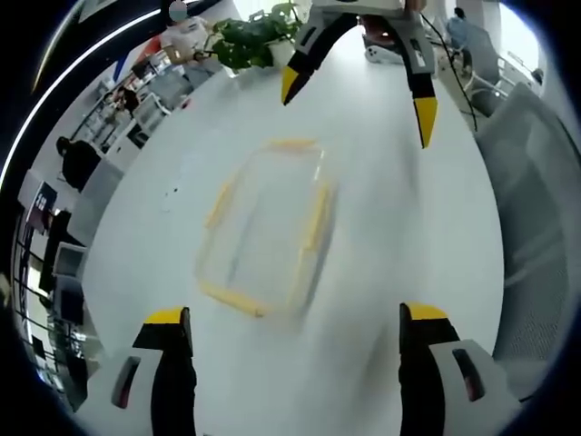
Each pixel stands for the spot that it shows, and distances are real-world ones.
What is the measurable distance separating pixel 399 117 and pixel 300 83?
21.3 cm

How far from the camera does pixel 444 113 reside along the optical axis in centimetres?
26.2

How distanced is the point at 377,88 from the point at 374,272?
0.411 m

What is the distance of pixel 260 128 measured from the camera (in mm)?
375

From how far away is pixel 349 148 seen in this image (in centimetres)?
27.9

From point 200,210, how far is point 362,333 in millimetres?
308

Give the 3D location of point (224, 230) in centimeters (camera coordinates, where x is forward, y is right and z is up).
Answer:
(27.3, -10.5, -1.7)

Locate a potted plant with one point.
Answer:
[258, 36]

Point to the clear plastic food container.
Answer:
(268, 227)

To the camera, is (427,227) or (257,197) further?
(257,197)

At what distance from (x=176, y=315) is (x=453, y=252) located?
26.1 cm

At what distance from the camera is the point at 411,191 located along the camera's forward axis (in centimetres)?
21.8

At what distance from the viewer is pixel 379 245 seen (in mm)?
201

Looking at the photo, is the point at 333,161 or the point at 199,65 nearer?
the point at 333,161

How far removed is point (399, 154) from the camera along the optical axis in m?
0.248

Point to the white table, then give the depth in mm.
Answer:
[382,200], 224 mm

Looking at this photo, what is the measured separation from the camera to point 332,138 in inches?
11.77

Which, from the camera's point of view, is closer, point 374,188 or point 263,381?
point 263,381

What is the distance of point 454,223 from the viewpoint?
0.590 feet

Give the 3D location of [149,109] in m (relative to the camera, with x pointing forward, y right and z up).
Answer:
(1.782, -2.052, 1.537)
